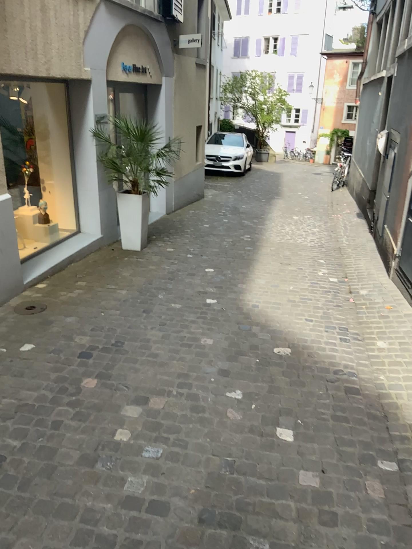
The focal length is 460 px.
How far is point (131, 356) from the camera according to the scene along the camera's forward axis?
3.17m

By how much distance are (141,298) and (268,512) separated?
2.53 metres

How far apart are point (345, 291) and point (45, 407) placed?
3.14 m

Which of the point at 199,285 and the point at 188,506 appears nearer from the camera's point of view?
the point at 188,506

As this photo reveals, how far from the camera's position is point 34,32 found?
387 centimetres

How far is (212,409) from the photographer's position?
264 cm

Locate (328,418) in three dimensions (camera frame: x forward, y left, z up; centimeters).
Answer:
(262, -70, -85)

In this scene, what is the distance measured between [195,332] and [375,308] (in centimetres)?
176

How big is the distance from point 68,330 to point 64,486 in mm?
1613

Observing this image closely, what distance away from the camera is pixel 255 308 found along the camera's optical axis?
4.12 meters

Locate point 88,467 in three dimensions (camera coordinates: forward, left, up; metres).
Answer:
(2.15, 0.55, -0.93)

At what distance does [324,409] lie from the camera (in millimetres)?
2693

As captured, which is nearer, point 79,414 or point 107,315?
point 79,414

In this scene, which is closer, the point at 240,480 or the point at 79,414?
the point at 240,480

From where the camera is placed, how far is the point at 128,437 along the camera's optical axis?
2367 millimetres

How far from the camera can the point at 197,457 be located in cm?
226

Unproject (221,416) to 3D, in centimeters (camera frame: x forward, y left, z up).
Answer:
(259, -9, -83)

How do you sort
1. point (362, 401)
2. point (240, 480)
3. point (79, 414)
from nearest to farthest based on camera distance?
point (240, 480)
point (79, 414)
point (362, 401)

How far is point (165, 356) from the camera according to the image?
3201 millimetres

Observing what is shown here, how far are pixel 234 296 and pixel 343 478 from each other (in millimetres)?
2362

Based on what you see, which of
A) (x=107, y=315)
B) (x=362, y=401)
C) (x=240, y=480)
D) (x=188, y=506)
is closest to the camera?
(x=188, y=506)

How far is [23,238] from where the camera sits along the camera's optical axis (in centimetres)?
401

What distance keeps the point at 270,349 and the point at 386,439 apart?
110cm
